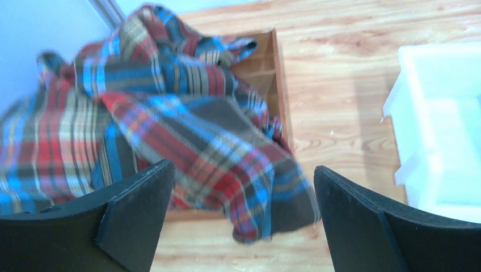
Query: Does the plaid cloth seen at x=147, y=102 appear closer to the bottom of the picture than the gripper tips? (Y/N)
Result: N
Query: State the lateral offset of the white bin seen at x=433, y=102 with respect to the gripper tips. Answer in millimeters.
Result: 234 right
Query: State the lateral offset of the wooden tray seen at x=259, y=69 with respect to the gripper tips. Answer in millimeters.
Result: 16 right
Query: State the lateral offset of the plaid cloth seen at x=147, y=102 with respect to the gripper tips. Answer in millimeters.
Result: 74 left
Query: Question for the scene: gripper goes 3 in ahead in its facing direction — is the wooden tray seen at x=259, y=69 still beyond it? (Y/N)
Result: Y
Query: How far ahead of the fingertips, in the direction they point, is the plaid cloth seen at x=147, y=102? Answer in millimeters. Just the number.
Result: 58
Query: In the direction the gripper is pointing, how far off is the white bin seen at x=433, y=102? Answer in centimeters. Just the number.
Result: 15.2
